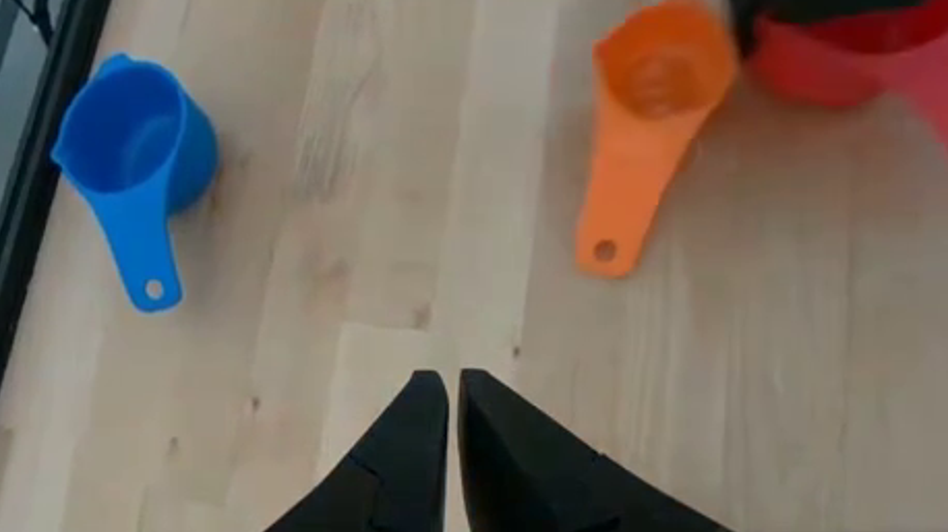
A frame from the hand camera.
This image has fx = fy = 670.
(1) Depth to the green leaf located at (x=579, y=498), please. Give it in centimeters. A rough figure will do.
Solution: I don't see any green leaf in this image.
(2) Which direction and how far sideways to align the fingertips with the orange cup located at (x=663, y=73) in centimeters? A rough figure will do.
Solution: Right 11 centimeters
